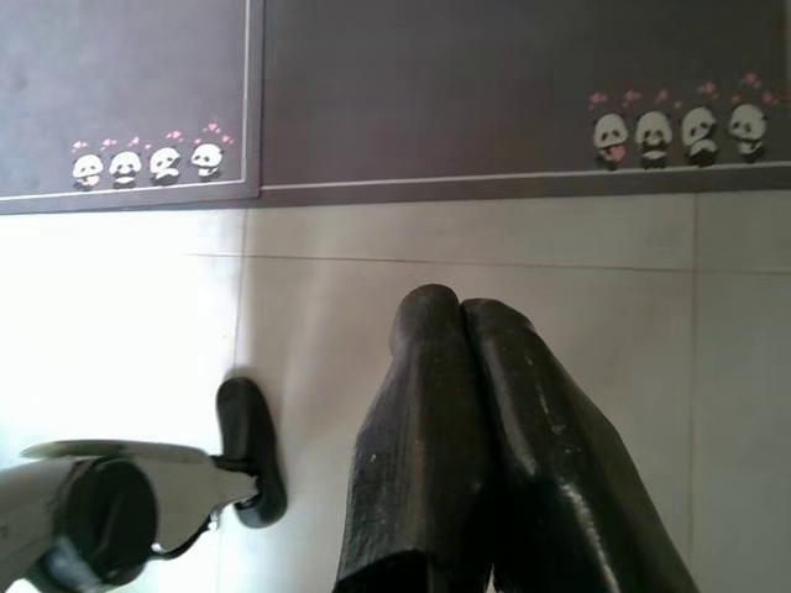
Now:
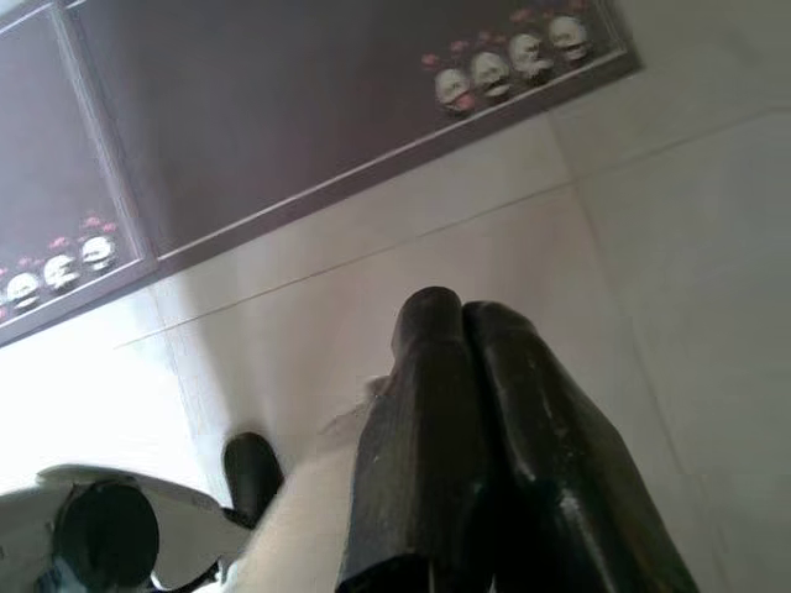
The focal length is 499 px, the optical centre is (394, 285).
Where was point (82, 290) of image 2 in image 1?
[179, 189]
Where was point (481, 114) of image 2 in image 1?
[628, 171]
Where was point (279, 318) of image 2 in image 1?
[354, 288]
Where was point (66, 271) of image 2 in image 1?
[171, 165]
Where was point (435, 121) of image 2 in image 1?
[579, 161]
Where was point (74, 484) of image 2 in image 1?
moved
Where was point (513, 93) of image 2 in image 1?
[668, 163]
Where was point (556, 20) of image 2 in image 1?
[742, 106]
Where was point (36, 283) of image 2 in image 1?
[140, 165]
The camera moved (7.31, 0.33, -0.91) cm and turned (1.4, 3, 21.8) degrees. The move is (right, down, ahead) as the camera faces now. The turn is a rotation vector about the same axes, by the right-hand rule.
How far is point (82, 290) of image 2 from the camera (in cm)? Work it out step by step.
Match in image 1: (179, 189)
Lens distortion: small
Corrected for the turn = (179, 189) rotated by (-1.4, -3, -21.8) degrees = (130, 293)
Shift in x = 130 − 82 = 48 px
Pixels from centre = 130 − 394 = -264 px
Depth = (focal length × move right − pixels from centre × move ahead) ÷ shift = (499 × 7.31 − (-264) × (-0.91)) ÷ 48 = (3647.69 − 240.24) ÷ 48 = 3407.45 ÷ 48 = 71.0 cm
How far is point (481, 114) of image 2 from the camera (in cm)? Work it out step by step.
Match in image 1: (628, 171)
Lens distortion: small
Corrected for the turn = (628, 171) rotated by (-1.4, -3, -21.8) degrees = (541, 114)
Shift in x = 541 − 481 = 60 px
Pixels from centre = 541 − 394 = 147 px
Depth = (focal length × move right − pixels from centre × move ahead) ÷ shift = (499 × 7.31 − 147 × (-0.91)) ÷ 60 = (3647.69 − (-133.77)) ÷ 60 = 3781.46 ÷ 60 = 63.0 cm
